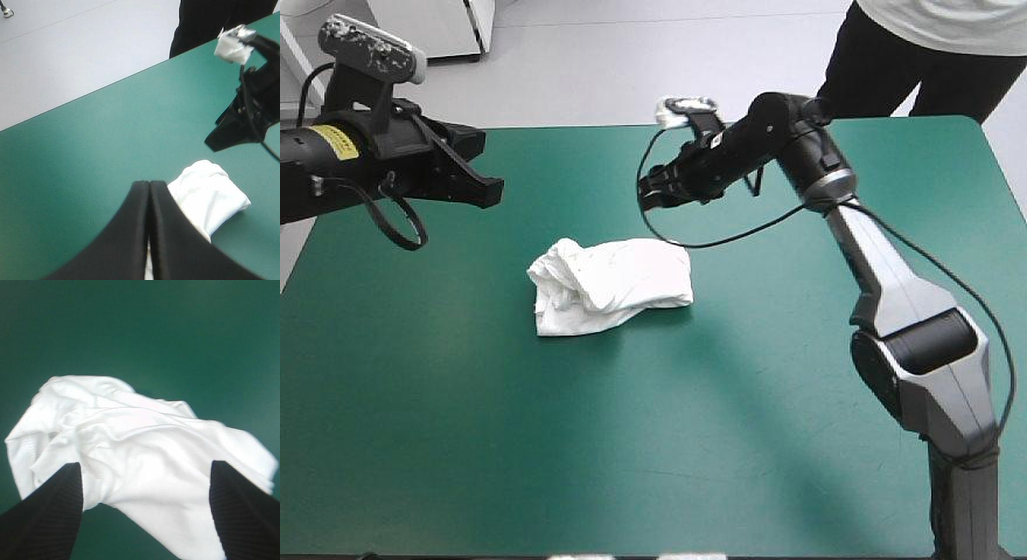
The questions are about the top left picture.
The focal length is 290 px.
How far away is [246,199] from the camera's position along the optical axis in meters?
0.502

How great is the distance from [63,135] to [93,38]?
57.01 inches

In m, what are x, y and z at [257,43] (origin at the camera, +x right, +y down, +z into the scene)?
(0.144, -0.118, 0.346)

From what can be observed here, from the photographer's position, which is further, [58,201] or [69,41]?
[69,41]

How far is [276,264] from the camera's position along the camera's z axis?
460 millimetres

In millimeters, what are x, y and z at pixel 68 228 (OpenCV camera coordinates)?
(-128, 158, 535)

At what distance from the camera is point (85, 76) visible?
68.40 inches

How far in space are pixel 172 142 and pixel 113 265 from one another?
54.7cm

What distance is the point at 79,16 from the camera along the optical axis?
81.56 inches

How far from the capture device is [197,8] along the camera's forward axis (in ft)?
2.794

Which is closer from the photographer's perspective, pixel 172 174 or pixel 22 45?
pixel 172 174

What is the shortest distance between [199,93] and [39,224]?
432 millimetres

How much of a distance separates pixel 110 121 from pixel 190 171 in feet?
0.726

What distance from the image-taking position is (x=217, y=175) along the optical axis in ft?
1.734

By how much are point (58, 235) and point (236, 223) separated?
0.312 meters

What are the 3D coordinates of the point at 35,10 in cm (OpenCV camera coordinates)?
(-78.3, -97.5, 216.4)

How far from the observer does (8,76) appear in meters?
1.805

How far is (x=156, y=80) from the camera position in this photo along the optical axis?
70.8cm

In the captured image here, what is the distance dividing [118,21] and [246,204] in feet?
5.878

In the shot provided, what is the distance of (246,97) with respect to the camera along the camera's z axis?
0.361 m

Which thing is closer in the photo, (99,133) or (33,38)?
(99,133)
